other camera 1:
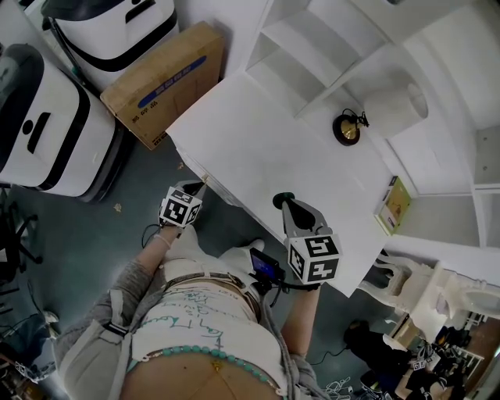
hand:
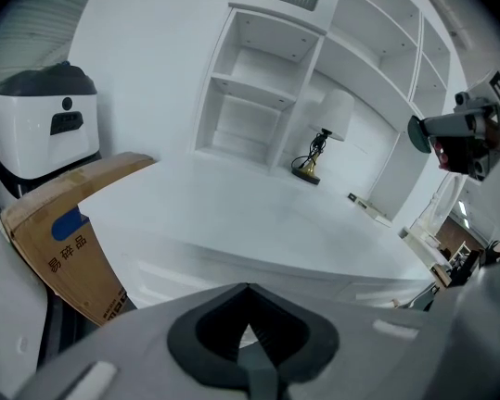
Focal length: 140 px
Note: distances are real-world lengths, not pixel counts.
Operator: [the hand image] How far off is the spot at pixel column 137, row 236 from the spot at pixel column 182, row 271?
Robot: I get 0.068 m.
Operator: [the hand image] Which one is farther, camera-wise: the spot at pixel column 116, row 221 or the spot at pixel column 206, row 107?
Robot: That would be the spot at pixel column 206, row 107.
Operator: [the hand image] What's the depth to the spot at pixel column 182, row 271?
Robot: 0.148 m, roughly.
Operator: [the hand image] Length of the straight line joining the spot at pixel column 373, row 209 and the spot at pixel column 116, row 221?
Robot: Straight line: 0.910 m.
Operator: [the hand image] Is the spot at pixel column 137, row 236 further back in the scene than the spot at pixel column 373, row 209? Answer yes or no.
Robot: No.
